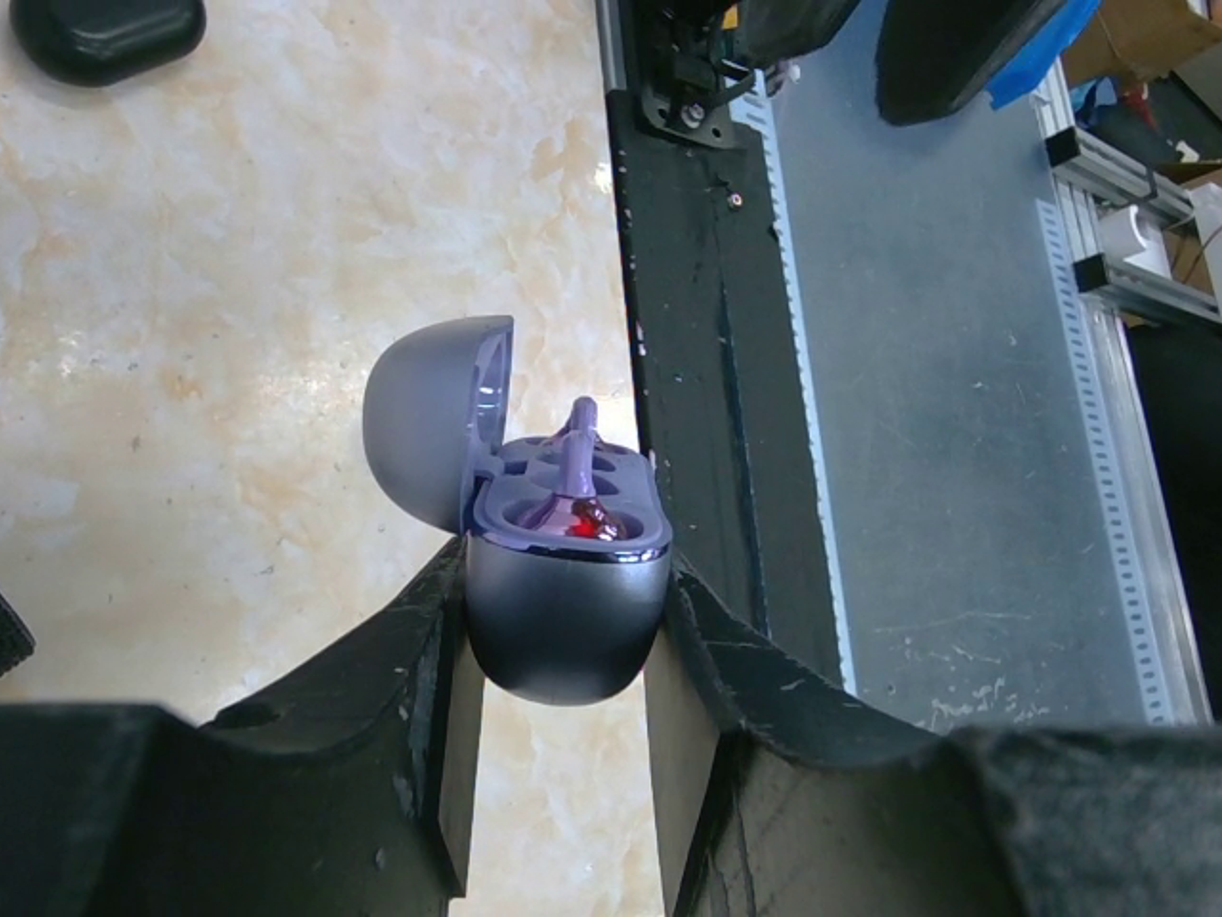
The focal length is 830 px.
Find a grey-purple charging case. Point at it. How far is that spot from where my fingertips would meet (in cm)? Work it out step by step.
Where the fingertips would meet: pixel (561, 566), depth ≈ 14.9 cm
Grey-purple charging case: pixel (562, 593), depth ≈ 10.0 cm
Ahead = object depth - fingertip depth = 10.0 - 14.9 = -4.9 cm
Right of the fingertips ≈ 0.0 cm
Down from the fingertips ≈ -0.3 cm
Total distance = √(ahead² + right² + down²) = √((-4.9)² + 0.0² + (-0.3)²) = 4.9 cm
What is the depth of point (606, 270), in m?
0.419
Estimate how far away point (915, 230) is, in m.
0.590
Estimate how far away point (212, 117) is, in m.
0.318
